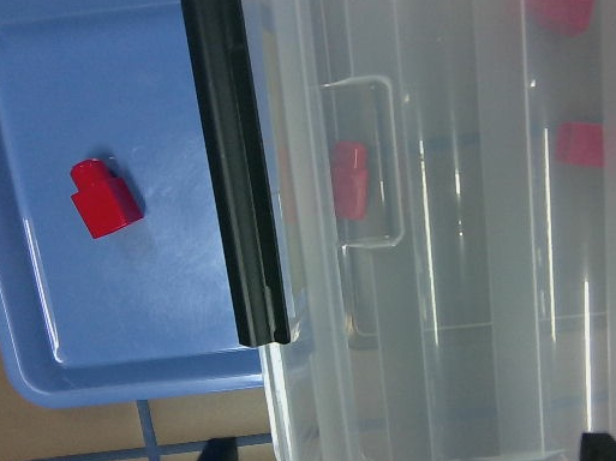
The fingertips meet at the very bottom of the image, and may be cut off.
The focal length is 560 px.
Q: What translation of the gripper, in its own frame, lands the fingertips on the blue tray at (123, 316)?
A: 214mm left / 35mm down / 301mm forward.
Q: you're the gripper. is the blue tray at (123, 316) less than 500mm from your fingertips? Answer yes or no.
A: Yes.
